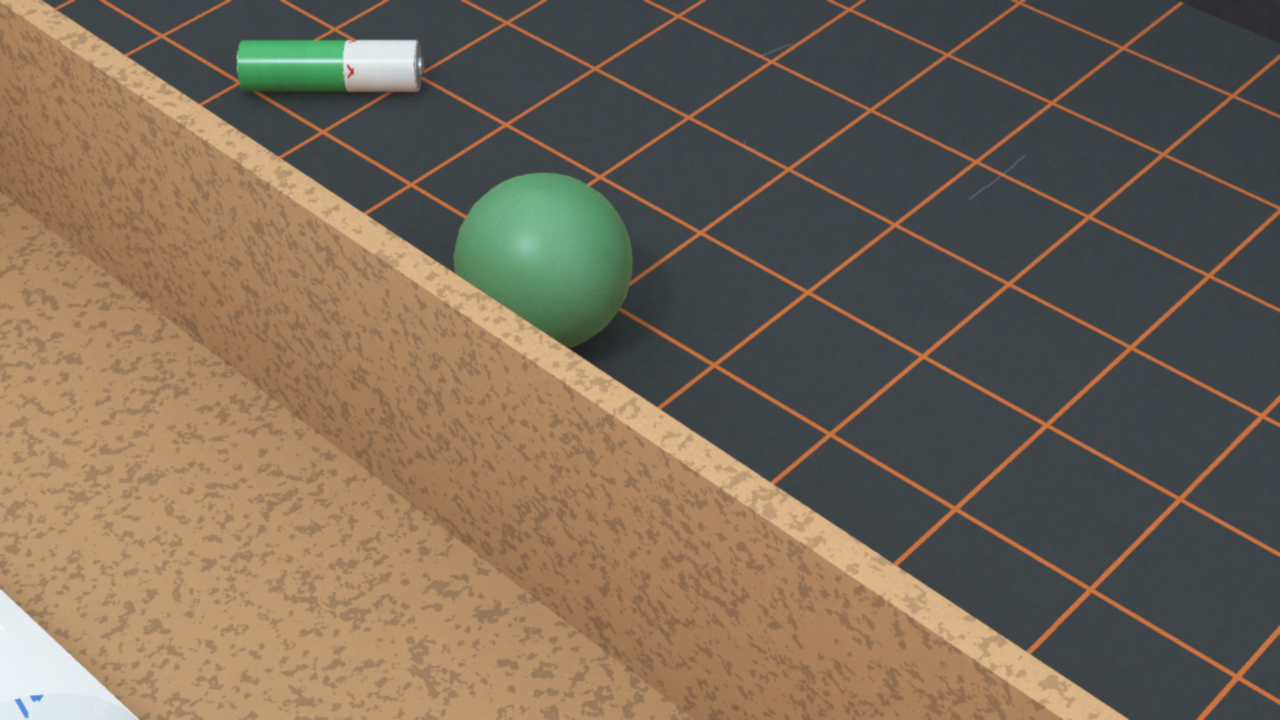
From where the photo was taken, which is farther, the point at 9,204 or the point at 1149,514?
the point at 9,204

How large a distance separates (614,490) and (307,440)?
112 mm

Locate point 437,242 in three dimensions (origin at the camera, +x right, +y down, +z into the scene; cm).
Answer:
(-5.2, -3.0, 53.8)

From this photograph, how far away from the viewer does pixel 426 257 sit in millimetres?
417

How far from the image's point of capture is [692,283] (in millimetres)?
525

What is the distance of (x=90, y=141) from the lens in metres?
0.492

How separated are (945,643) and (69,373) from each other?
24.8 cm

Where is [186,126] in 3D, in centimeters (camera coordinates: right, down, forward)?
(-9.8, -5.1, 45.1)

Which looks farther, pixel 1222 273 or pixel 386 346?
pixel 1222 273

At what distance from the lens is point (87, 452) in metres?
0.480

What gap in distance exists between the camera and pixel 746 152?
56.4 cm

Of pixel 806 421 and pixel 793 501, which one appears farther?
pixel 806 421

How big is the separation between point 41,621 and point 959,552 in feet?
0.651

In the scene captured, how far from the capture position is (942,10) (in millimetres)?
614

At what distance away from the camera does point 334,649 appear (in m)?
0.435

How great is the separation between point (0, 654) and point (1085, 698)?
0.176 metres

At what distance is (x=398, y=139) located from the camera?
571 millimetres
